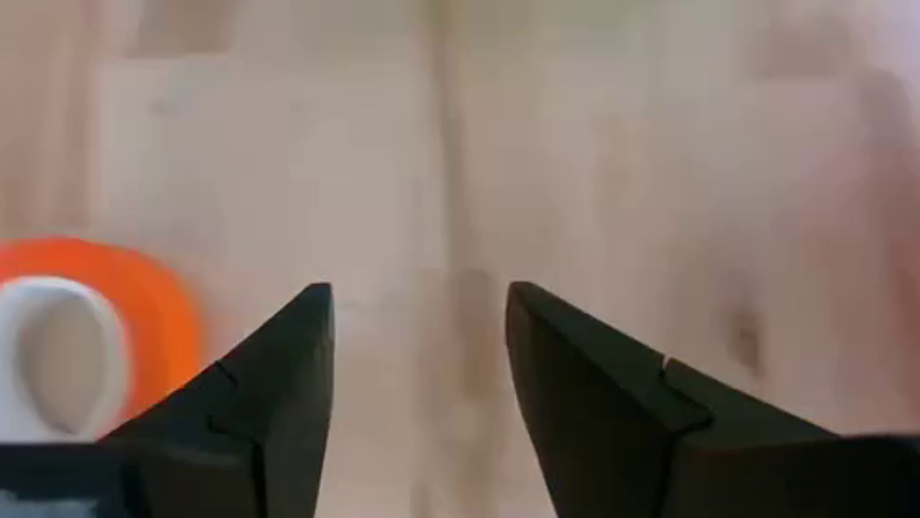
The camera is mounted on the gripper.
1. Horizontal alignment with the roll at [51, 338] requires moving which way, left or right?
left
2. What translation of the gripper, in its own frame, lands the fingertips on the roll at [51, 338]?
left 9.8 cm; down 3.3 cm; forward 4.6 cm
